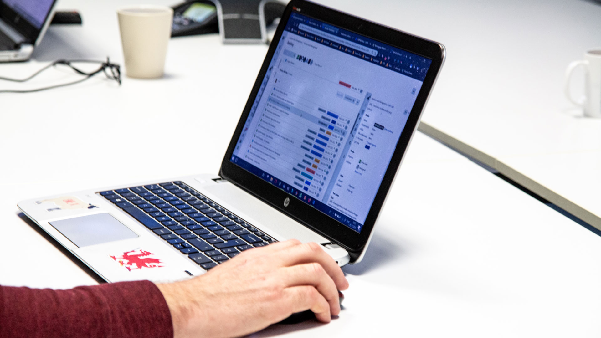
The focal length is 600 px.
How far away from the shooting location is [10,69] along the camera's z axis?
1.53 m

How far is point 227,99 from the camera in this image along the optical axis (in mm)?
1399

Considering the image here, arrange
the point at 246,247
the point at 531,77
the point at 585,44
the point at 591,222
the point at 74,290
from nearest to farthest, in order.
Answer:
1. the point at 74,290
2. the point at 246,247
3. the point at 591,222
4. the point at 531,77
5. the point at 585,44

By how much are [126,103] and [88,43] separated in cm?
54

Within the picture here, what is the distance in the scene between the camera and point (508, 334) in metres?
0.65

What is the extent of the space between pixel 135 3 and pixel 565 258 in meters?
2.01

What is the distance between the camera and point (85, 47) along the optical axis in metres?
1.75

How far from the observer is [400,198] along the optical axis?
38.6 inches

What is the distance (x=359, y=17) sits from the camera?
82 centimetres

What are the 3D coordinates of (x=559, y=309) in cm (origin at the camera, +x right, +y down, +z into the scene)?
(30, 16, 70)

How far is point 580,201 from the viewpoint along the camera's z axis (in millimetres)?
946

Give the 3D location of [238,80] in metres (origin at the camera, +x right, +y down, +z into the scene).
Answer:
(-0.16, -0.23, 1.54)

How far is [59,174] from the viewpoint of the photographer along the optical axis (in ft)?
3.24

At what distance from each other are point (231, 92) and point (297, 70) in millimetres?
595

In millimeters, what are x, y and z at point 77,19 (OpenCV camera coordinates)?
(-733, -493, 1979)

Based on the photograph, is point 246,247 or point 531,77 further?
point 531,77

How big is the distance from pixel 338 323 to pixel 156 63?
3.43 feet

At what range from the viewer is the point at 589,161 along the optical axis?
111 cm

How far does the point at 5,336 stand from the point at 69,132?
2.25 ft

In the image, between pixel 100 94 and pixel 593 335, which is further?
pixel 100 94

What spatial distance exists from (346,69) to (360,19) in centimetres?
7

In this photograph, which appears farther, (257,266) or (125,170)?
(125,170)

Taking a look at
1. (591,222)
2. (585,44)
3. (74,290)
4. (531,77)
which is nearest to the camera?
(74,290)
